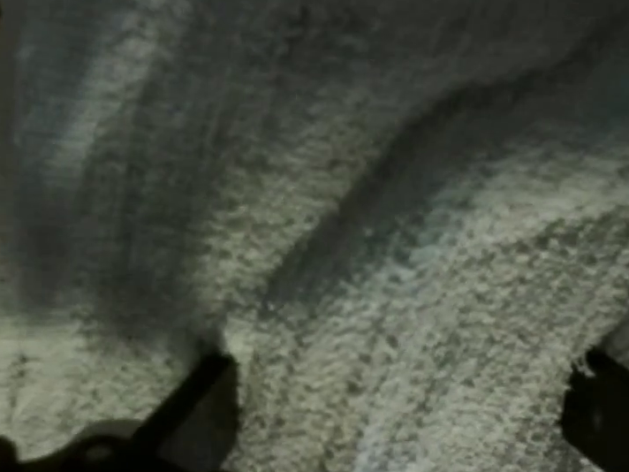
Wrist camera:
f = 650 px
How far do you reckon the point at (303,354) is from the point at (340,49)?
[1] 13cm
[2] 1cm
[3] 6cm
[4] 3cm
[3] 6cm

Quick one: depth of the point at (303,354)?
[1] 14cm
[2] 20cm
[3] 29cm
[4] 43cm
[1] 14cm

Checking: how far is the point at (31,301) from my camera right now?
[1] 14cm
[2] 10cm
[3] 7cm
[1] 14cm

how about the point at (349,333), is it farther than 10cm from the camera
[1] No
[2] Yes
[2] Yes

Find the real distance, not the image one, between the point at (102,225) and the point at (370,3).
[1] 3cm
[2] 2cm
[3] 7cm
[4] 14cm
[3] 7cm

